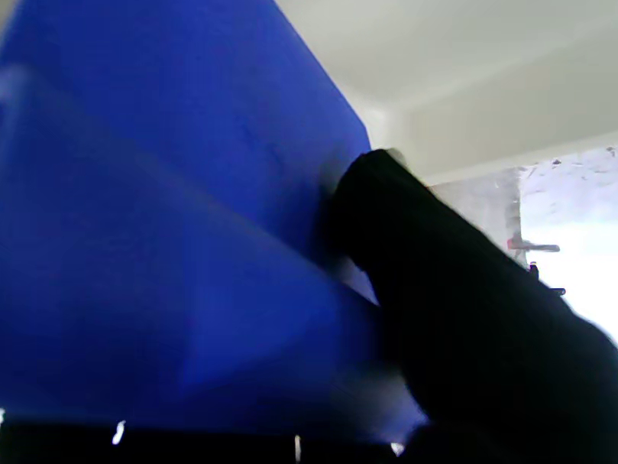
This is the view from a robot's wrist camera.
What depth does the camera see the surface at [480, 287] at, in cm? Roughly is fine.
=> 7 centimetres
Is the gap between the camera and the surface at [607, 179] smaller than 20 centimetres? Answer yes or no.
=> no
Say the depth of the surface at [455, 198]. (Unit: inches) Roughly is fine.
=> 16 inches
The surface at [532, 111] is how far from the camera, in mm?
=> 180 millimetres
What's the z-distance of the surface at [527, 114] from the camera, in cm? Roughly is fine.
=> 18 centimetres
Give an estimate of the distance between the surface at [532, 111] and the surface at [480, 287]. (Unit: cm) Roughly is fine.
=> 14 centimetres
